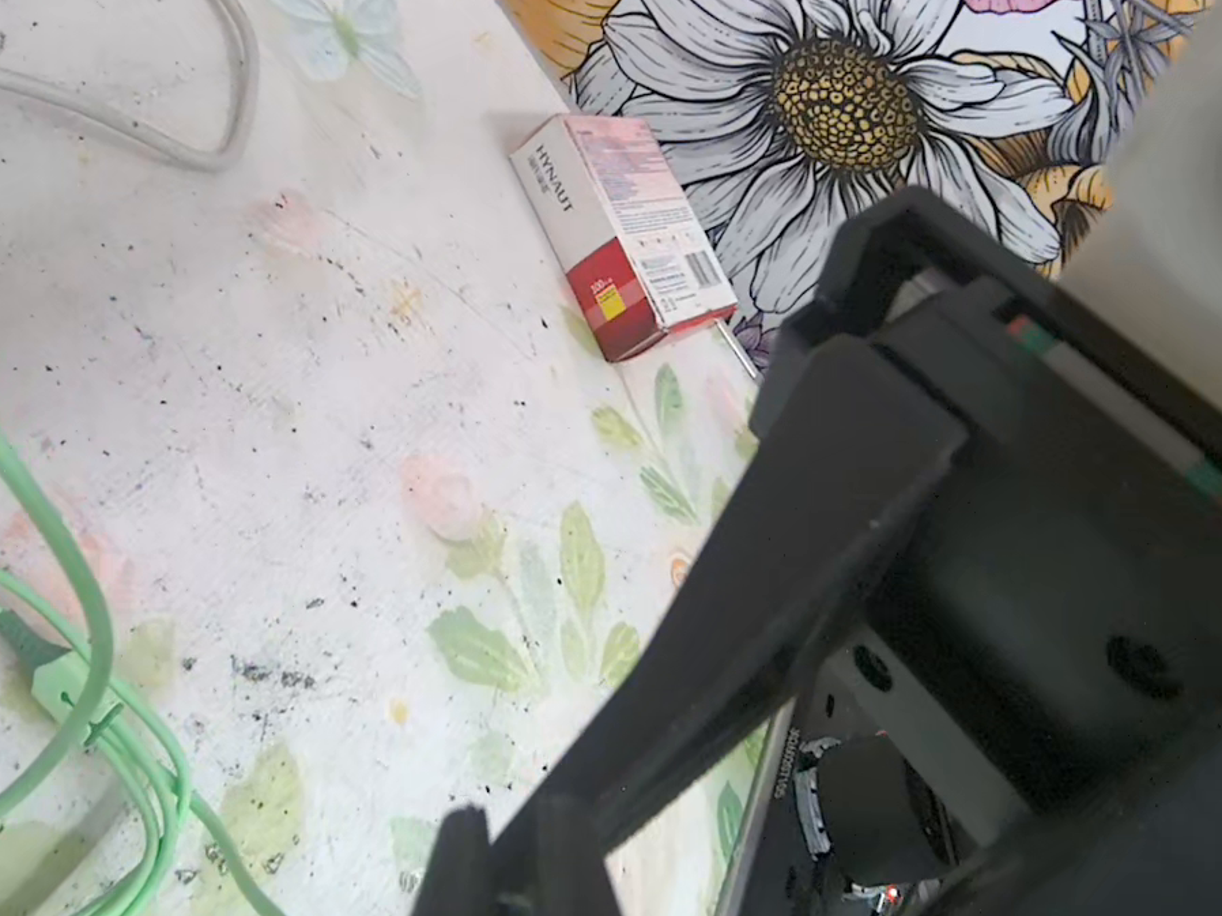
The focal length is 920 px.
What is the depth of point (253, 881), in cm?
27.3
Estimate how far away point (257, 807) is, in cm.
28.4
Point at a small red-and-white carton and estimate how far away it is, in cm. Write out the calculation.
Location: (623, 236)
Edge pixels: (569, 114), (673, 335)
Size in pixels = sqrt((673 - 569)^2 + (335 - 114)^2) = 244 px
True size ≈ 13.4 cm
Distance = focal length * true size / size in pixels = 920 * 13.4 / 244 = 50.5 cm
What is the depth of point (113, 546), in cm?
28.8
